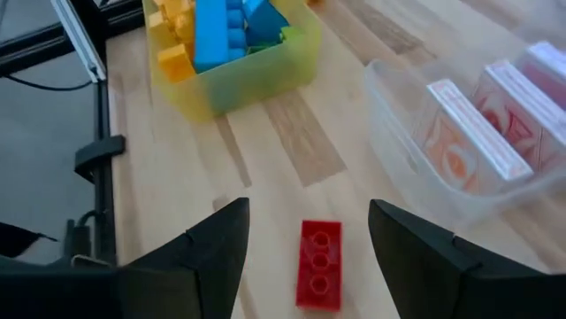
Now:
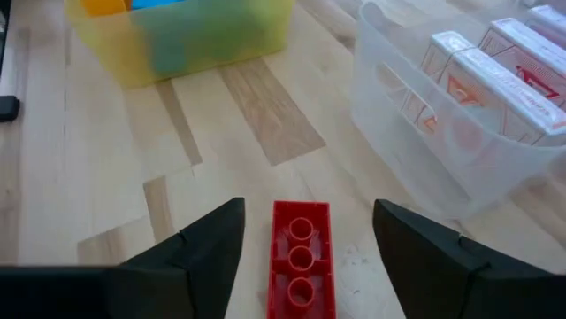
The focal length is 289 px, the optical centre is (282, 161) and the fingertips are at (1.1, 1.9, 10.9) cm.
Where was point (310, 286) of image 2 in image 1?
[325, 281]
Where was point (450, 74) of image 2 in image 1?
[441, 119]
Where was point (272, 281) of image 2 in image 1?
[300, 276]
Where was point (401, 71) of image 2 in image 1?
[394, 126]
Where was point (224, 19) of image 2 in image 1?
[263, 67]
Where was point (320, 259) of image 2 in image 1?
[334, 262]
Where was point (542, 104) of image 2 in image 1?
[505, 151]
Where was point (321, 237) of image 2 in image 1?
[335, 247]
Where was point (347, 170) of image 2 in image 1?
[363, 190]
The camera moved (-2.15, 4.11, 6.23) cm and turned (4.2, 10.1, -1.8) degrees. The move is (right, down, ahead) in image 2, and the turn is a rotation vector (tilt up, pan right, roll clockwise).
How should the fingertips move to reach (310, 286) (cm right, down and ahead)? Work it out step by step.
Same point in image 1: (325, 281)
Lens distortion: small
Corrected for the turn = (325, 281) rotated by (-4.2, -10.1, 1.8) degrees = (270, 306)
Shift in x = 270 - 310 = -40 px
Pixels from centre = 270 - 282 = -12 px
Depth = (focal length · move right - pixels from centre · move ahead) / shift = (289 · (-2.15) - (-12) · 6.23) / (-40) = (-621.35 - (-74.76)) / (-40) = -546.59 / (-40) = 13.7 cm
Right of the camera = (x - centre x) · depth / focal length = (310 - 282) · 13.7 / 289 = 1.3 cm
Down from the camera = (y - centre y) · depth / focal length = (286 - 161) · 13.7 / 289 = 5.9 cm
Offset = (right, down, depth) - fingertips = (1.3, 5.9, 13.7) - (1.1, 1.9, 10.9) = (0.2, 4.0, 2.8) cm
Between the fingers? no
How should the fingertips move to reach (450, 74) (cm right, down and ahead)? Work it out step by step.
Same point in image 1: (441, 119)
Lens distortion: small
Corrected for the turn = (441, 119) rotated by (-4.2, -10.1, 1.8) degrees = (380, 147)
Shift in y = 147 - 74 = 73 px
Pixels from centre = 147 - 161 = -14 px
Depth = (focal length · move down - pixels from centre · move ahead) / shift = (289 · 4.11 - (-14) · 6.23) / 73 = (1187.79 - (-87.22)) / 73 = 1275.01 / 73 = 17.5 cm
Right of the camera = (x - centre x) · depth / focal length = (450 - 282) · 17.5 / 289 = 10.2 cm
Down from the camera = (y - centre y) · depth / focal length = (74 - 161) · 17.5 / 289 = -5.3 cm
Offset = (right, down, depth) - fingertips = (10.2, -5.3, 17.5) - (1.1, 1.9, 10.9) = (9.1, -7.2, 6.6) cm
Between the fingers? no
